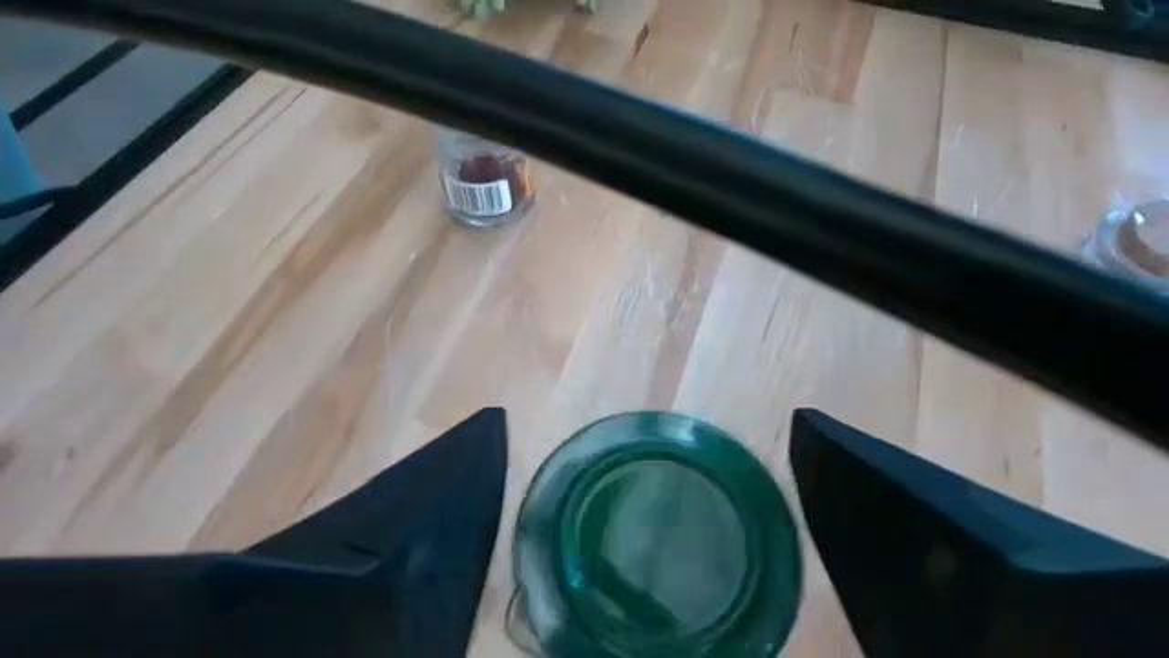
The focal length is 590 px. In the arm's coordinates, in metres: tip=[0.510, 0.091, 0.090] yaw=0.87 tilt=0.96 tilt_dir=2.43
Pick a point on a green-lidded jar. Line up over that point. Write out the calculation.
Green-lidded jar: pixel (654, 534)
Spot straight below the gripper: (653, 432)
Error right in the image ~ -0.003 m
Error up in the image ~ -0.022 m
Image right, in the arm's axes = (cos(yaw), sin(yaw)) = (cos(0.87), sin(0.87)) = (0.645, 0.764)
Image up, in the arm's axes = (-sin(yaw), cos(yaw)) = (-0.764, 0.645)
Move = error right * image right + error up * image up = -0.003 * (0.645, 0.764) + (-0.022) * (-0.764, 0.645) = (0.015, -0.016) m
Target = tip + move = (0.510, 0.091) + (0.015, -0.016) = (0.525, 0.075) m
Distance to move = sqrt(0.015**2 + (-0.016)**2) = 0.022 m
Lined up already (within 0.02 m)? 0.022 >= 0.02, so no
